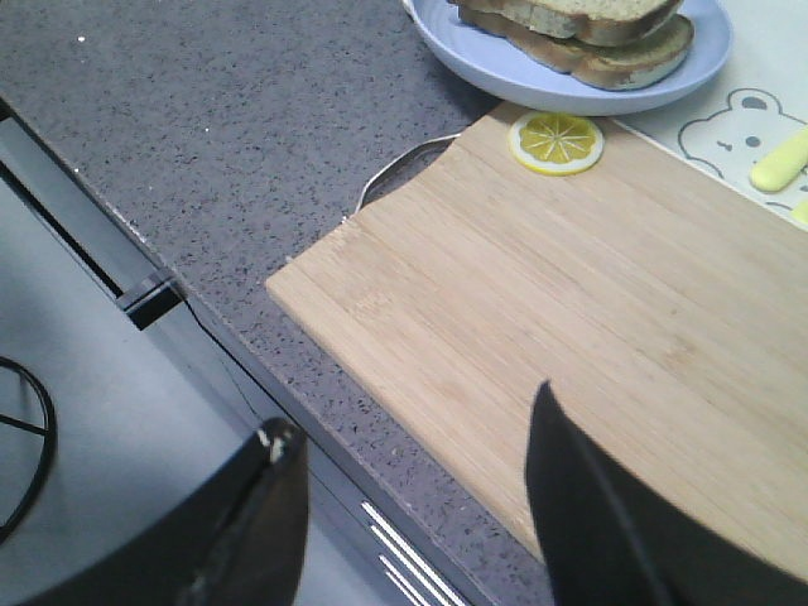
Would a rule saying the gripper must be to the right of the bread located at 638,63, in the camera's view, be satisfied?
Answer: No
The bread located at 638,63 gets reached by a sideways scan starting at the image centre if the scan goes which way, left or right?
Answer: Right
